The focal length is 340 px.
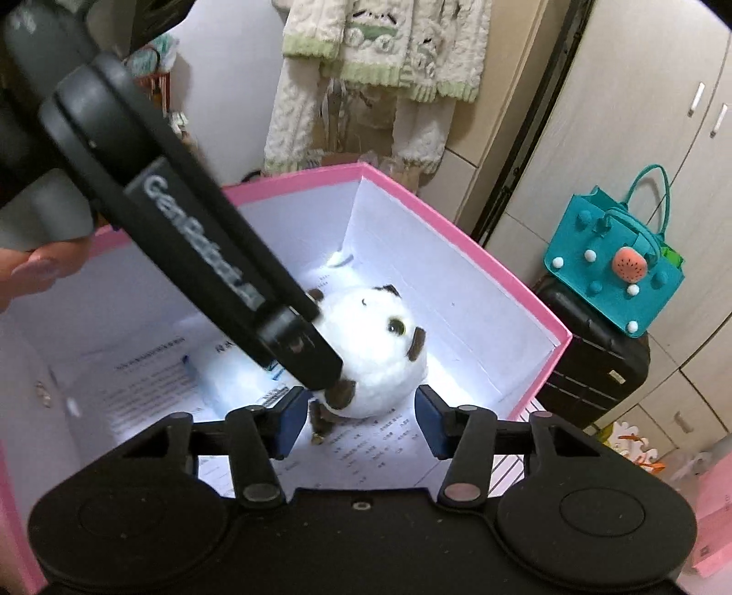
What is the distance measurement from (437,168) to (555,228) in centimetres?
47.1

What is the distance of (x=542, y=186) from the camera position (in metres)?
0.737

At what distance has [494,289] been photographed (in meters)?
0.210

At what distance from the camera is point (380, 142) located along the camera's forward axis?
109.4 cm

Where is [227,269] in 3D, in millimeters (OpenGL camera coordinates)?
(-27, 10, -65)

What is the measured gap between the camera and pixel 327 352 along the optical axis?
0.115 metres

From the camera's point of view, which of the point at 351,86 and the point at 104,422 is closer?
the point at 104,422

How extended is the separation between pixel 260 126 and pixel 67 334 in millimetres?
1342

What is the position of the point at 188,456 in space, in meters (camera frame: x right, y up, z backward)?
(-0.043, -0.035, -0.073)

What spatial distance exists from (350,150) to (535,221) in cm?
77.1

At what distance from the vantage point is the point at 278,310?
0.077m

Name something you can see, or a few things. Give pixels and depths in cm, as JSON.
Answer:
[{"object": "plush", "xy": [375, 357], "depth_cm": 15.8}]

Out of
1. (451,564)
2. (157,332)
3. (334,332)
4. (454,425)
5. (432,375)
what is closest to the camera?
(451,564)

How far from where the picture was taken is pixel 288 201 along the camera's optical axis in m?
0.225

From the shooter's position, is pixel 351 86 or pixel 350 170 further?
pixel 351 86

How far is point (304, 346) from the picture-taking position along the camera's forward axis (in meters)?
0.104

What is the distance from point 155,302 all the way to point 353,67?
0.692 meters

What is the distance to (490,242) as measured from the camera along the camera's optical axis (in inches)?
36.56
